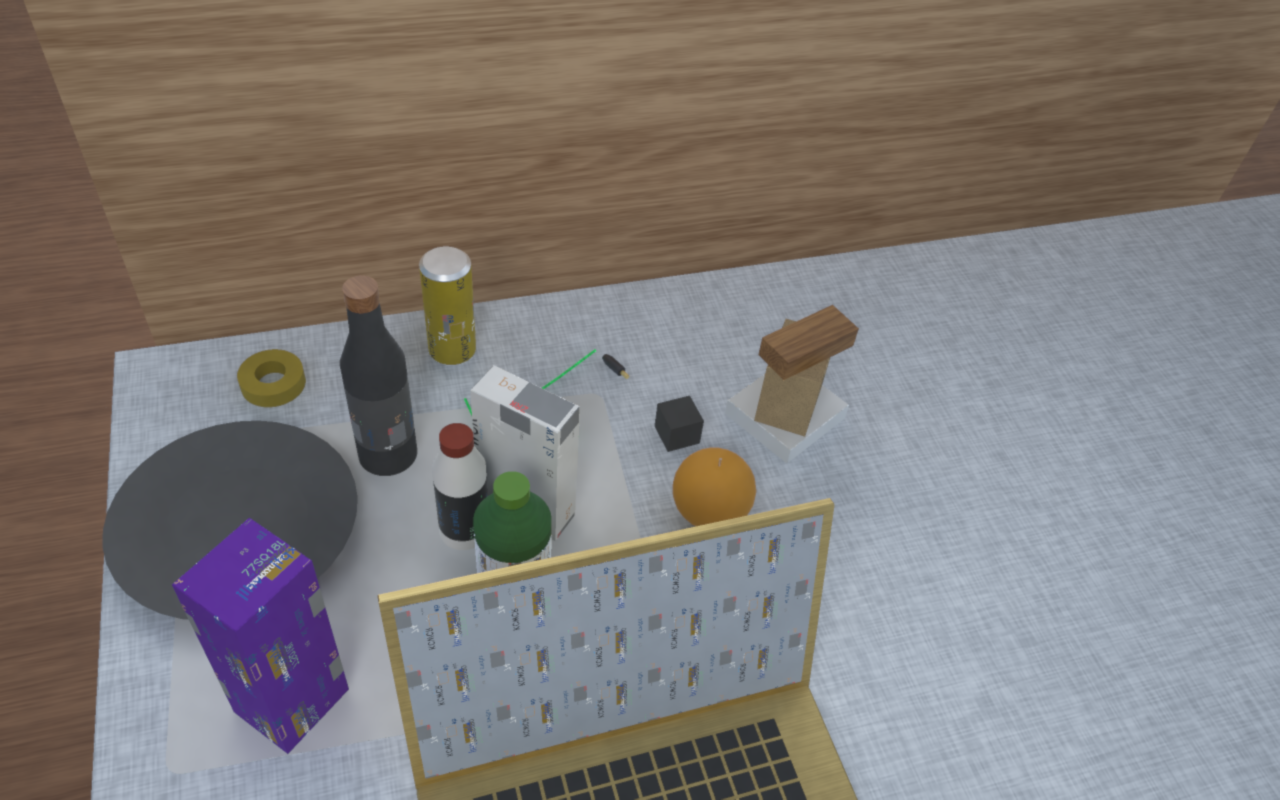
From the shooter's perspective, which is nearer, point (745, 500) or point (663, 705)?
point (663, 705)

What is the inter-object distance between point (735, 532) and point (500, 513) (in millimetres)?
205

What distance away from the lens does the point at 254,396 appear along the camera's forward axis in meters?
1.108

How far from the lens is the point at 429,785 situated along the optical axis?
0.857m

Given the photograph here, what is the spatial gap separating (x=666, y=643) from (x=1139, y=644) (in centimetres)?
48.2

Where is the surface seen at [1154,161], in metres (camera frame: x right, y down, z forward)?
(0.831, -0.385, 1.710)

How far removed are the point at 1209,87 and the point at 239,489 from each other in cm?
150.1

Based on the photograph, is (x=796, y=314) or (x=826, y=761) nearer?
(x=826, y=761)

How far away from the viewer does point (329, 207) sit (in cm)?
134.3

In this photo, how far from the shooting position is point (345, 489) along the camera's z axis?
1.036 metres

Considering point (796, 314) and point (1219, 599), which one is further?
point (796, 314)

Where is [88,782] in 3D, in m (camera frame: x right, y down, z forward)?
(-0.875, 0.607, 1.679)

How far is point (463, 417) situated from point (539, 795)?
420mm

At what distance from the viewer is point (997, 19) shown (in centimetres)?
141.1

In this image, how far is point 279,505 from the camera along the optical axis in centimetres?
103.3

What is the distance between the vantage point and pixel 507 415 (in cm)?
93.1

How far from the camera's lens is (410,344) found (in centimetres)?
119.5
